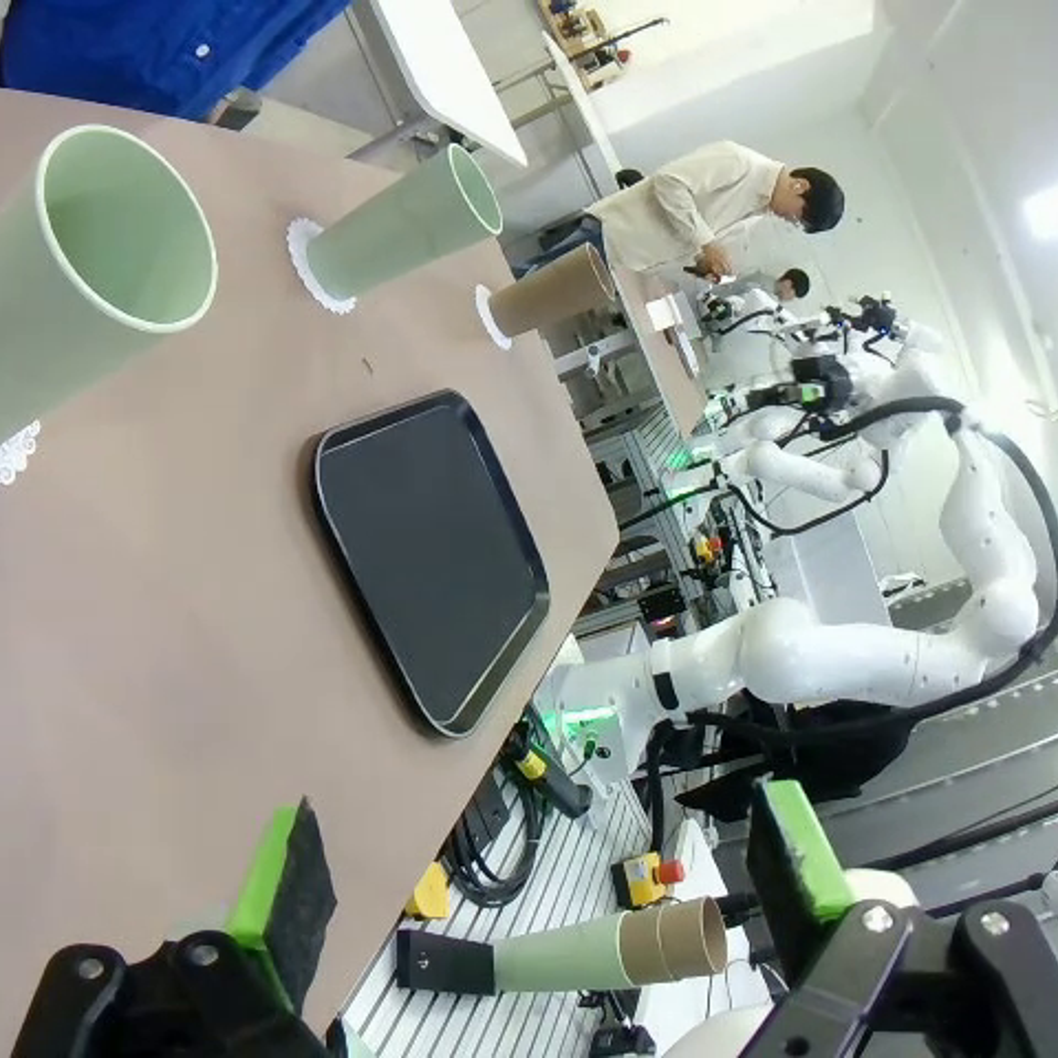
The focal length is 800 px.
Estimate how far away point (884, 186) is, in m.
4.379
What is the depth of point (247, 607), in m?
0.457
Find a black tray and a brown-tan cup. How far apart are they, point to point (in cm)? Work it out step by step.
Black tray: pixel (415, 505), depth ≈ 67.8 cm
Brown-tan cup: pixel (571, 285), depth ≈ 100.5 cm
Difference in the image plane ≈ 33.3 cm
Depth difference = 100.5 - 67.8 = 32.7 cm
Distance = sqrt(difference in the image plane^2 + depth difference^2) = sqrt(33.3^2 + 32.7^2) = 46.7 cm
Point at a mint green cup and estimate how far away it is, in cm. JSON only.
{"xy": [42, 281], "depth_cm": 20.1}
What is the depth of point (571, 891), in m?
1.011
